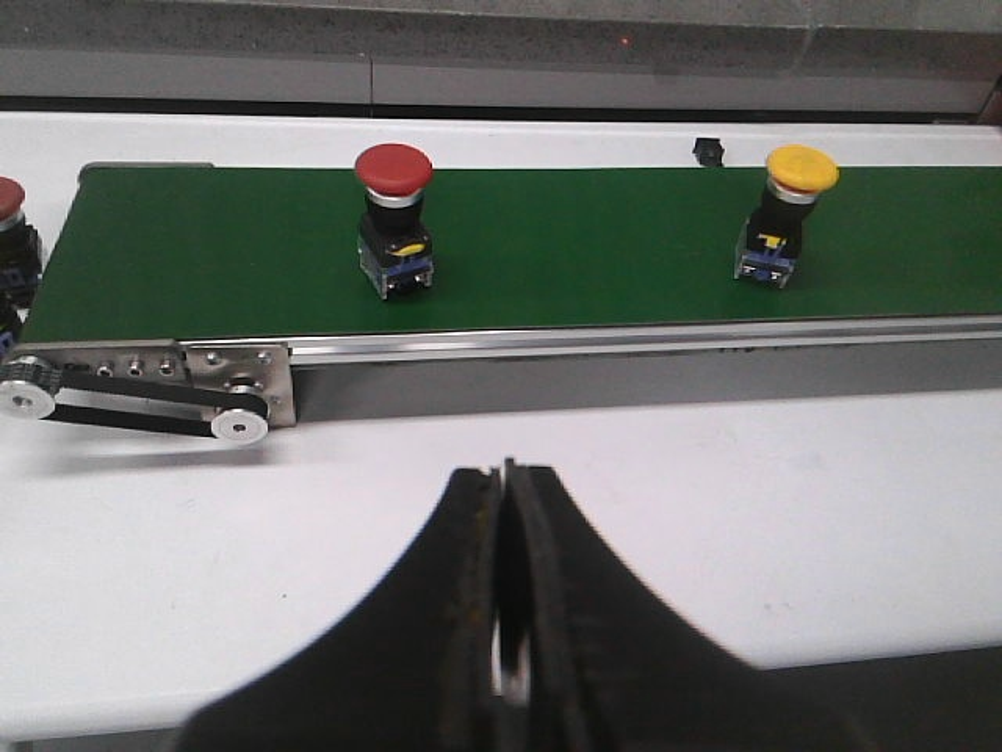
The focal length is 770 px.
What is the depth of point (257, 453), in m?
0.424
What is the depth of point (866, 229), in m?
0.496
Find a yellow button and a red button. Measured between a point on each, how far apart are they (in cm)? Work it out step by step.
Yellow button: at (802, 168), depth ≈ 40.5 cm
Red button: at (392, 168), depth ≈ 38.1 cm
Difference in the image plane ≈ 21.2 cm
Depth difference = 40.5 - 38.1 = 2.4 cm
Distance = √(difference in the image plane² + depth difference²) = √(21.2² + 2.4²) = 21.3 cm
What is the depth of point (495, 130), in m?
0.671
